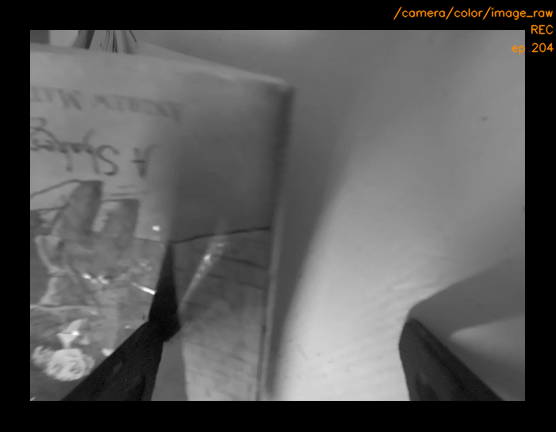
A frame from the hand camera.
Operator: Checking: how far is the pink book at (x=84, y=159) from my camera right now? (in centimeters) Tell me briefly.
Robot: The camera is 7.8 centimeters from the pink book at (x=84, y=159).
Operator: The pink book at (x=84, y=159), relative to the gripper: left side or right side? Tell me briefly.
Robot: Should be left.
